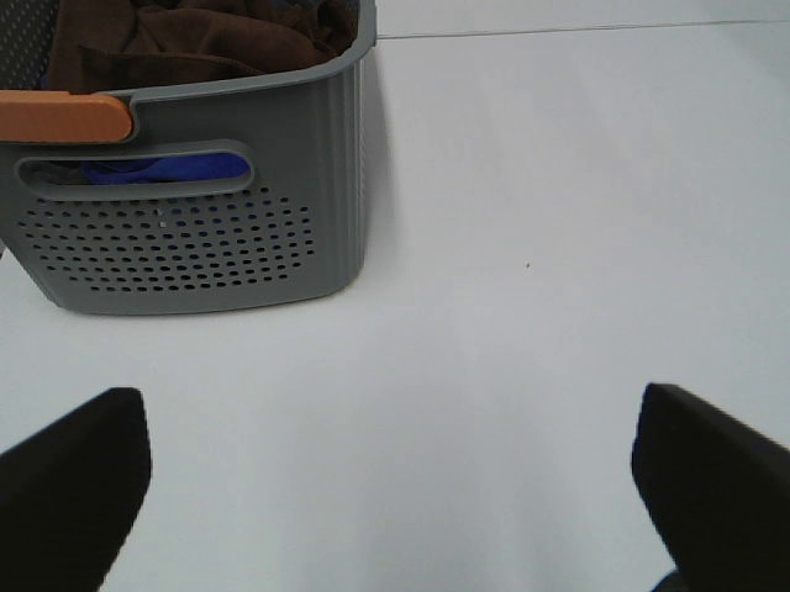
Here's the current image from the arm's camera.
Is the closest approach of the TCP's axis to the grey perforated basket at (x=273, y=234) within 2 inches?
=> nope
Relative to the claw's center line in the wrist camera, how far up or down is the orange handle? I need it in inches.
=> Jog 1.4 inches up.
How far must I push the gripper forward so the fingertips line up with the orange handle? I need it in inches.
=> Roughly 7.8 inches ahead of the tips.
Is the orange handle on the left or right of the gripper as seen in the photo?
=> Confirmed: left.
What is the forward (approach-axis) distance from the jaw tips to the grey perforated basket? I need it in inches.
=> Looks like 10.5 inches.
